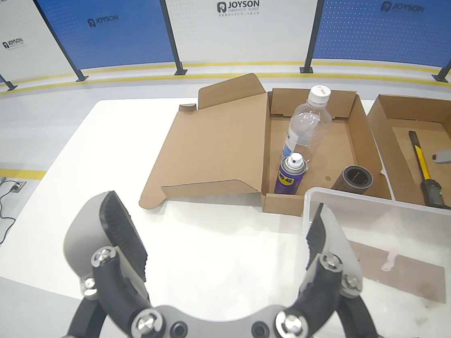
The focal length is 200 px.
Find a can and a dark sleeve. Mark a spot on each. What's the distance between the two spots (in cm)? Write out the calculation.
Can: pixel (290, 174), depth ≈ 32.1 cm
Dark sleeve: pixel (355, 178), depth ≈ 34.6 cm
Difference in the image plane ≈ 13.0 cm
Depth difference = 34.6 − 32.1 = 2.5 cm
Distance = √(difference in the image plane² + depth difference²) = √(13.0² + 2.5²) = 13.2 cm
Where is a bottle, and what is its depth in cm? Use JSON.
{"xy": [306, 125], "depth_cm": 31.4}
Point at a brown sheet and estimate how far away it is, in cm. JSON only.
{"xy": [402, 271], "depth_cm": 30.7}
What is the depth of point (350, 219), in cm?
34.1
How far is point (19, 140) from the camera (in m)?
2.021
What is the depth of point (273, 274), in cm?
33.2
